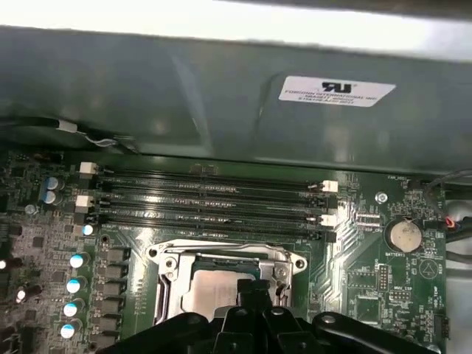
From the camera's view, which of the two is not the leftmost: the cpu or the round silver coin battery at [405, 234]? Answer: the round silver coin battery
If the robot exchanged the positions of the cpu and the round silver coin battery at [405, 234], would the round silver coin battery at [405, 234] appear on the left or right of the cpu? Answer: left
